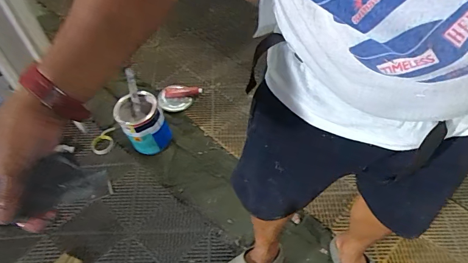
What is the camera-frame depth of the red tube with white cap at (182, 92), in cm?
166.5
